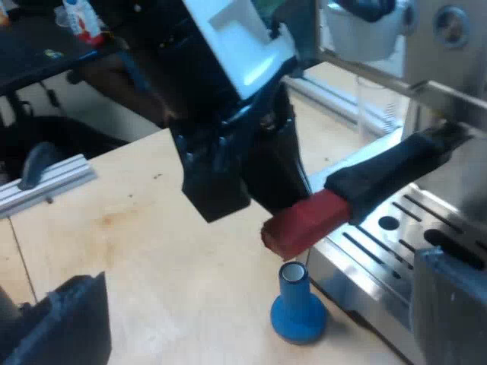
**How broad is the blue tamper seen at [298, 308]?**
roughly 4.6 centimeters

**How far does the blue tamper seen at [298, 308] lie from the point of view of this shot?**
roughly 39.8 centimeters

